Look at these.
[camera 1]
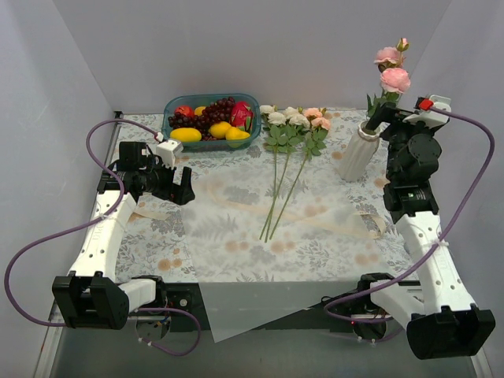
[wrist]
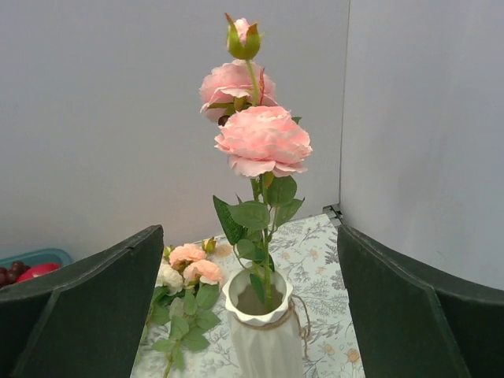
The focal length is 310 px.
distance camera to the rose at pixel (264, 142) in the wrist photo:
22.8 cm
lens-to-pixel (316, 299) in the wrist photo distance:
55.4 cm
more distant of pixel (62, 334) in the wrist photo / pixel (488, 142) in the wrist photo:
pixel (488, 142) in the wrist photo
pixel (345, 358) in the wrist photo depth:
46.9 cm
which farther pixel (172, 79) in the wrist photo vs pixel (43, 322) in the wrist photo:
pixel (172, 79) in the wrist photo
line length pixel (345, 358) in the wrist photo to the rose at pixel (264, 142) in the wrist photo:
40.1 cm
